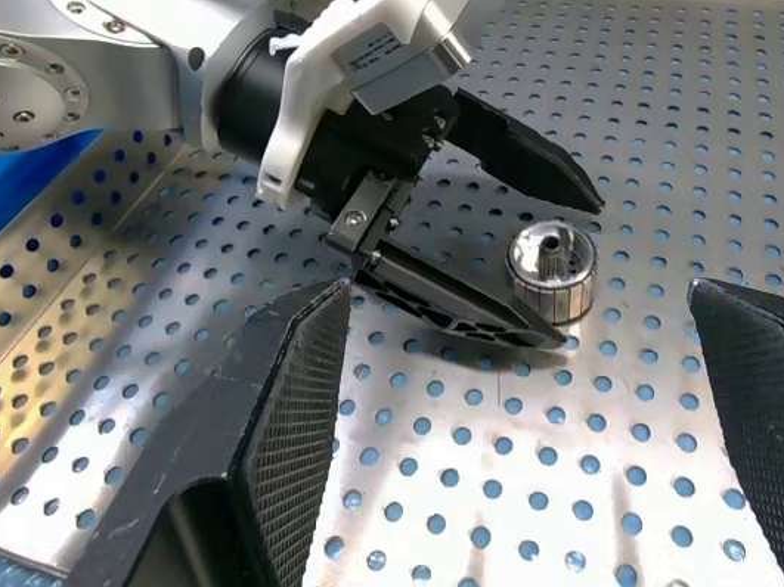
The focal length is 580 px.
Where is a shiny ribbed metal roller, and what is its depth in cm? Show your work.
Pixel: (551, 257)
Endpoints: (511, 272), (595, 272)
Size in the image = 595 - 511 = 84 px
Actual size: about 3.2 cm
Distance = focal length * actual size / size in the image = 580 * 3.2 / 84 = 22.1 cm
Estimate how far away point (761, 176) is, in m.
0.270
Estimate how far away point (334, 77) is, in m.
0.163
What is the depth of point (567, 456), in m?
0.199
